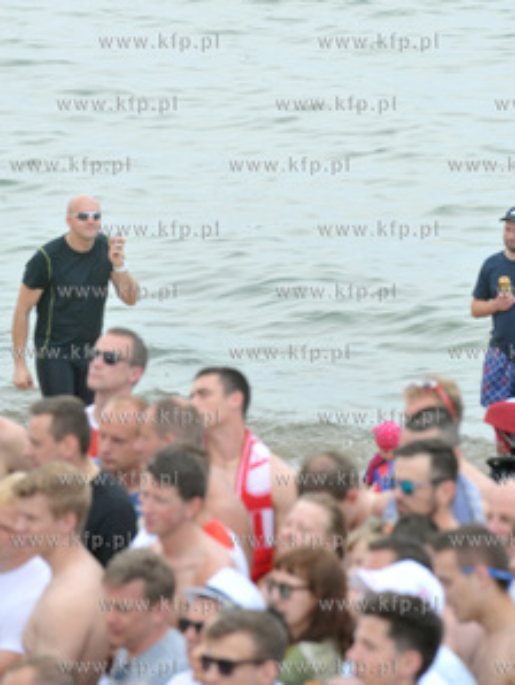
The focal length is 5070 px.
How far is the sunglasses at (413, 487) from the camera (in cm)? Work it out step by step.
Edge pixels: (391, 482), (436, 485)
Physical span ≈ 14.1 cm
Span in the image = √((436 - 391)² + (485 - 482)²) = 45 px
Depth = focal length × physical span / span in the image = 5070 × 14.1 / 45 = 1588.6 cm
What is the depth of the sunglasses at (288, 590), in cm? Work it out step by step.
Edge pixels: (265, 582), (307, 590)
Physical span ≈ 13.0 cm
Span in the image = √((307 - 265)² + (590 - 582)²) = 43 px
Depth = focal length × physical span / span in the image = 5070 × 13.0 / 43 = 1532.8 cm
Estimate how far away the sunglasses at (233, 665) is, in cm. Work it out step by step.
Edge pixels: (200, 658), (264, 662)
Physical span ≈ 15.9 cm
Span in the image = √((264 - 200)² + (662 - 658)²) = 64 px
Depth = focal length × physical span / span in the image = 5070 × 15.9 / 64 = 1259.6 cm
